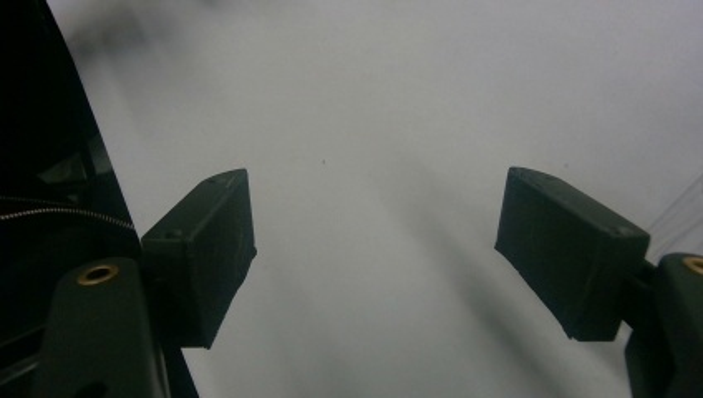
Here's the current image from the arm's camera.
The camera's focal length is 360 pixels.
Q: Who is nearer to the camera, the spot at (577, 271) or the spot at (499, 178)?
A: The spot at (577, 271)
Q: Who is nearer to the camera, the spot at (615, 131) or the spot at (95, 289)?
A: The spot at (95, 289)
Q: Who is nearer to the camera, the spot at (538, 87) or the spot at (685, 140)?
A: The spot at (685, 140)
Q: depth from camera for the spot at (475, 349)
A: About 5.2 in
